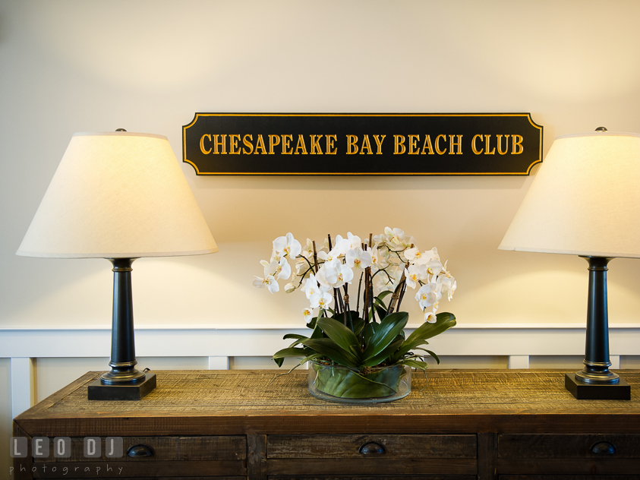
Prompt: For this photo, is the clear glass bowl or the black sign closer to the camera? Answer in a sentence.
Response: From the camera's viewpoint, the closer of the clear glass bowl and the black sign is the clear glass bowl.

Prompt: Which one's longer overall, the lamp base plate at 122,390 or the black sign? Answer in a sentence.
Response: When sizing up the lamp base plate at 122,390 and the black sign, the larger one is the black sign.

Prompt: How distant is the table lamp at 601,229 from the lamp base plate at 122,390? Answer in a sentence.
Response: Measured in 3D, the distance from the lamp base plate at 122,390 to the table lamp at 601,229 is 4.2 feet.

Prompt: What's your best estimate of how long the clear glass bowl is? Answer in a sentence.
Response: End to end, the clear glass bowl spans about 0.9 feet.

